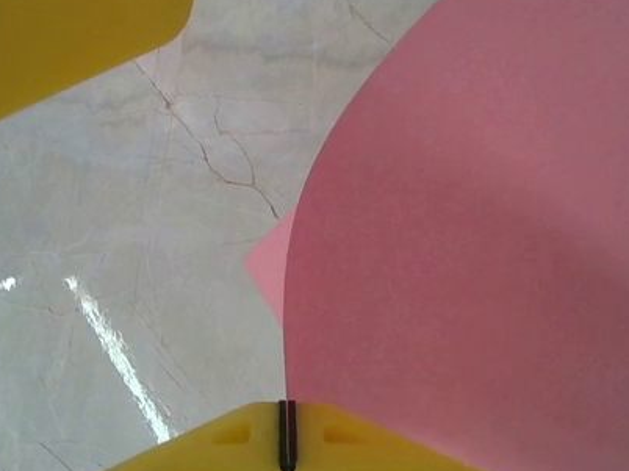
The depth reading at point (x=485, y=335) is 13.1cm.
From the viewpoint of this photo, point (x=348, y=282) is 14.7cm away.
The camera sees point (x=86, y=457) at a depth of 19.8cm.
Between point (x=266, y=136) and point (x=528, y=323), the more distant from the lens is point (x=266, y=136).
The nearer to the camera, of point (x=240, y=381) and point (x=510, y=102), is point (x=510, y=102).
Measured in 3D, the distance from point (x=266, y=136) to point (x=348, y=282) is 4.4cm.
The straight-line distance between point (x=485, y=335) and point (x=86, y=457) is 13.8cm.
